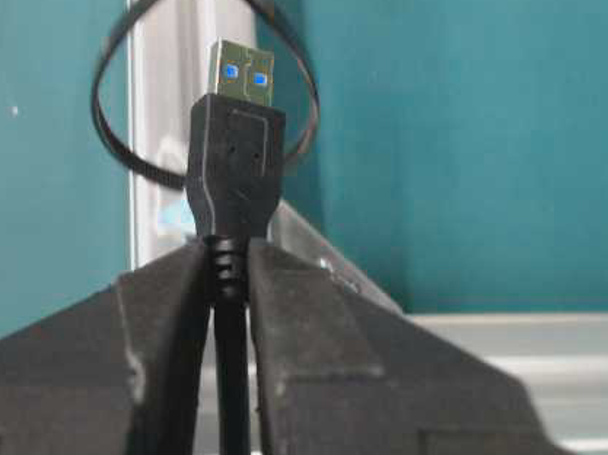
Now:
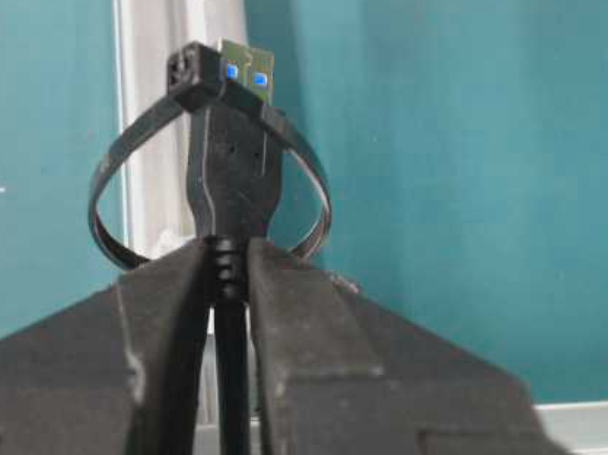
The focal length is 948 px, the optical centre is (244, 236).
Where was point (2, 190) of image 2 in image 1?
[14, 111]
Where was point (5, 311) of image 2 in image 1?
[16, 221]
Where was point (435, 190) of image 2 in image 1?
[430, 126]
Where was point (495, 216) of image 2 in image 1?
[487, 152]
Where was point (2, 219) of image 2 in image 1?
[15, 137]
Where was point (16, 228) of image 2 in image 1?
[29, 146]
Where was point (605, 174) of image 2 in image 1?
[597, 117]
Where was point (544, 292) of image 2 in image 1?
[533, 224]
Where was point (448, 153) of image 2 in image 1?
[444, 93]
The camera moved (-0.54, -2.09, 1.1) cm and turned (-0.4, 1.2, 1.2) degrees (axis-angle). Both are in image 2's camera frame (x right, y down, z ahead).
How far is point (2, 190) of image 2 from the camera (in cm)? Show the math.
Same point in image 1: (14, 111)
Lens distortion: small
With the camera's turn undone = (14, 111) rotated by (0.4, -1.2, -1.2) degrees = (-10, 109)
Shift in y = 109 - 190 = -81 px
Pixels from centre = 109 - 236 = -127 px
Depth = (focal length * move down - pixels from centre * move ahead) / shift = (948 * (-2.09) - (-127) * 1.1) / (-81) = (-1981.32 - (-139.7)) / (-81) = -1841.62 / (-81) = 22.7 cm
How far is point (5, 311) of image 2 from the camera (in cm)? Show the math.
Same point in image 1: (16, 221)
Lens distortion: small
With the camera's turn undone = (16, 221) rotated by (0.4, -1.2, -1.2) degrees = (-5, 219)
Shift in y = 219 - 311 = -92 px
Pixels from centre = 219 - 236 = -17 px
Depth = (focal length * move down - pixels from centre * move ahead) / shift = (948 * (-2.09) - (-17) * 1.1) / (-92) = (-1981.32 - (-18.7)) / (-92) = -1962.62 / (-92) = 21.3 cm
